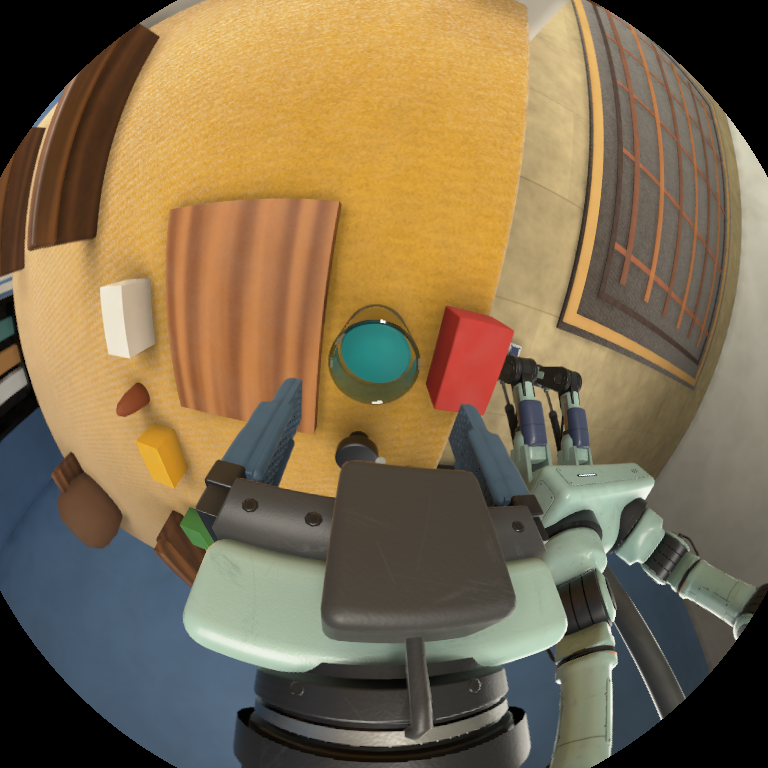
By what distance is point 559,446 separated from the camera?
26.16 inches

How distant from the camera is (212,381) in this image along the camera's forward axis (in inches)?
11.75

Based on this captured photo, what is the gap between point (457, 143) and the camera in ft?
0.629

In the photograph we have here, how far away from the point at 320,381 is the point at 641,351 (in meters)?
1.804

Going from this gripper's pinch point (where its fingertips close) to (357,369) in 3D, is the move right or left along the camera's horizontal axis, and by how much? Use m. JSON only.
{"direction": "left", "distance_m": 0.023}

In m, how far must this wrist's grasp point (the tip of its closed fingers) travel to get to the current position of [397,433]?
0.208

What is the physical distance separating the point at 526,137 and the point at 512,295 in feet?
2.448

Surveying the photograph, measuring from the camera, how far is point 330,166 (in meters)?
0.206

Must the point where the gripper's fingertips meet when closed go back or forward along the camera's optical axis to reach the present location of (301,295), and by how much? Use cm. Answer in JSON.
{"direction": "forward", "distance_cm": 9.7}

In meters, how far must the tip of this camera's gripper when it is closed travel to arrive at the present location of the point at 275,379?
0.192

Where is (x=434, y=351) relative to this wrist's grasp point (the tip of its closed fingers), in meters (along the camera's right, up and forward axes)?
(0.061, 0.054, 0.143)

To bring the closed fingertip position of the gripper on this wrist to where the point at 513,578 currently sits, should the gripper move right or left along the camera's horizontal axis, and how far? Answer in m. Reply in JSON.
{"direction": "right", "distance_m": 0.036}

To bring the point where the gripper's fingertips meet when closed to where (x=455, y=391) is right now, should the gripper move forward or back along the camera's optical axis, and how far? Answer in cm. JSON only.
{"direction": "forward", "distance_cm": 10.3}

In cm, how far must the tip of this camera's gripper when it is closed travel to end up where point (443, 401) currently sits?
12.6

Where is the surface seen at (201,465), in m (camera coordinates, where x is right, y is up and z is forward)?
(-0.345, -0.154, 0.397)

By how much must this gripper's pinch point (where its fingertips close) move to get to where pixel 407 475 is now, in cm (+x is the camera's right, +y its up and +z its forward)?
(0.7, -0.3, -10.5)

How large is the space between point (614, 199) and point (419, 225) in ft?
4.530

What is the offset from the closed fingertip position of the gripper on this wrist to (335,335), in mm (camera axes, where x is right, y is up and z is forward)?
(-53, 72, 137)

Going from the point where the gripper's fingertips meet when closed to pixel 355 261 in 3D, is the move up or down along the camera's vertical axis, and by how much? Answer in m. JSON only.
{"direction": "up", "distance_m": 0.146}

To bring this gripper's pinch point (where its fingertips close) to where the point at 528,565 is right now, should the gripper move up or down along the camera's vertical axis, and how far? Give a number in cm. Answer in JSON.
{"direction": "down", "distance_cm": 3.4}
